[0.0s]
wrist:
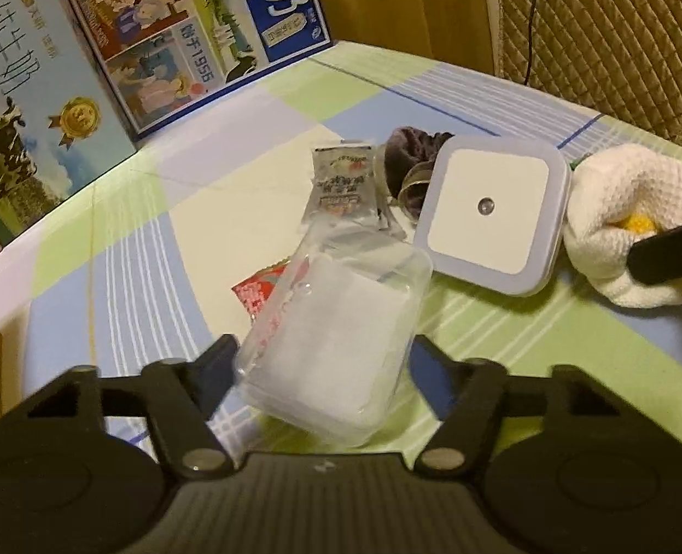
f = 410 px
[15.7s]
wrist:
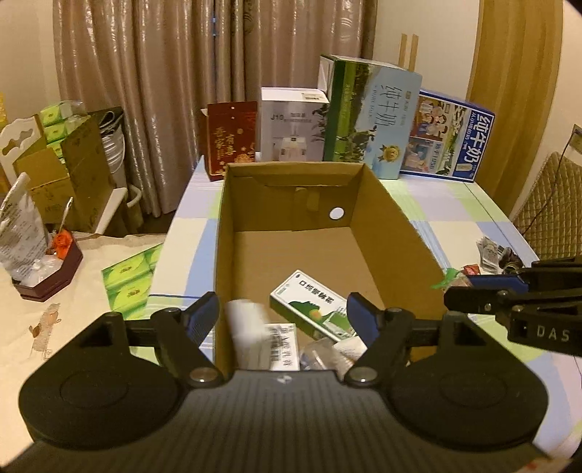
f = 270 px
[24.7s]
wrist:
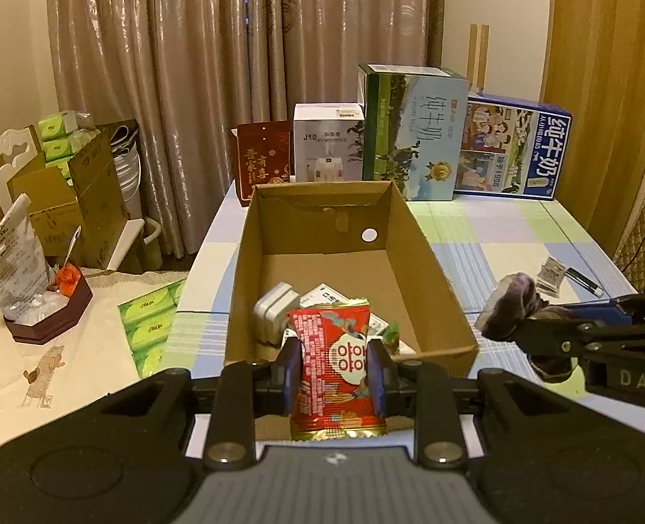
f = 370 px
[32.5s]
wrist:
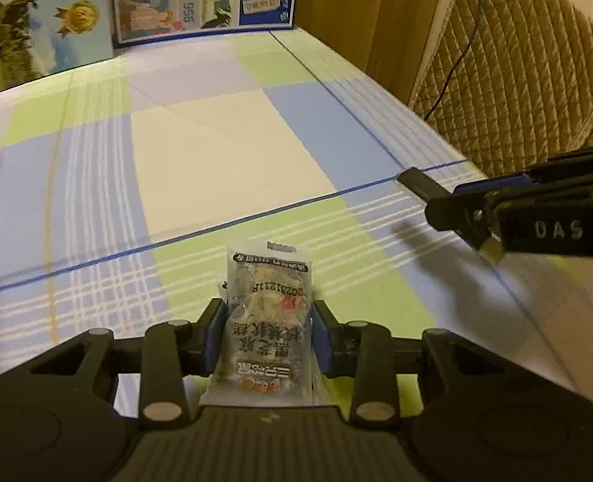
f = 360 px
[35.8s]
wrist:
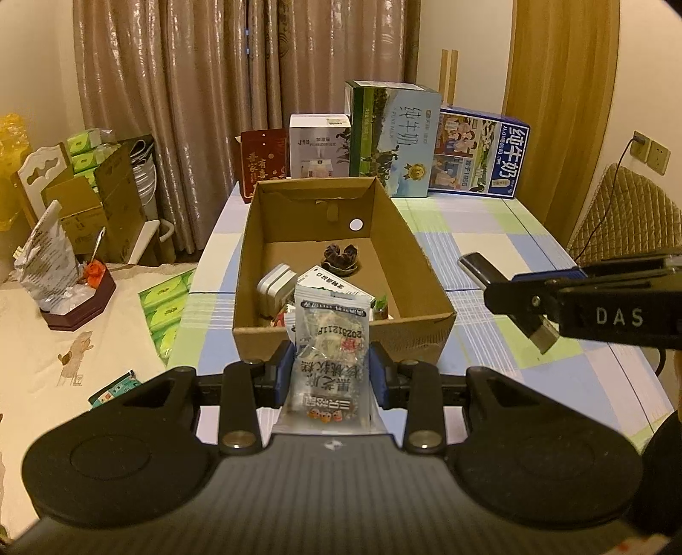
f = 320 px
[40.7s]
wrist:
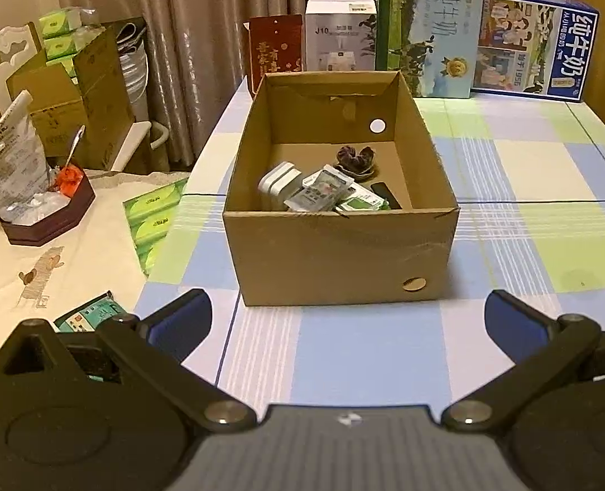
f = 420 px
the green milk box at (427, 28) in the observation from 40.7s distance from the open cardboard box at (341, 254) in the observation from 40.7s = 0.55 m
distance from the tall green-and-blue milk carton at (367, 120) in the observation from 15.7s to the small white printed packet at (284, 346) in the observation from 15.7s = 0.47 m
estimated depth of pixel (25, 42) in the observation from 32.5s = 0.31 m
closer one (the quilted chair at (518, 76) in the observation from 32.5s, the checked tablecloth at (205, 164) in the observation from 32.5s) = the checked tablecloth
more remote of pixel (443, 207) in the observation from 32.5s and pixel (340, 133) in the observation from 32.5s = pixel (340, 133) in the observation from 32.5s
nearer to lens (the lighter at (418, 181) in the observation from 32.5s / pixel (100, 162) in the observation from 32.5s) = the lighter at (418, 181) in the observation from 32.5s
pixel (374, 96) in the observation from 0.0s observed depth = 0.34 m
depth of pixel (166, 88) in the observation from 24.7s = 1.42 m
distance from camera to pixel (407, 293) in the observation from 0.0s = 0.16 m
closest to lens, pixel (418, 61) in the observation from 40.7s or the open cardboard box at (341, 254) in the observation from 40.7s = the open cardboard box at (341, 254) in the observation from 40.7s
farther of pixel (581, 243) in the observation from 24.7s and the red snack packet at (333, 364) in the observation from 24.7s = pixel (581, 243) in the observation from 24.7s
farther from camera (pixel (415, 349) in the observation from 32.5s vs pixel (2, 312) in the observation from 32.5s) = pixel (2, 312) in the observation from 32.5s
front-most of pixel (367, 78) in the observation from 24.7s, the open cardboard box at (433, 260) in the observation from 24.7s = the open cardboard box at (433, 260) in the observation from 24.7s
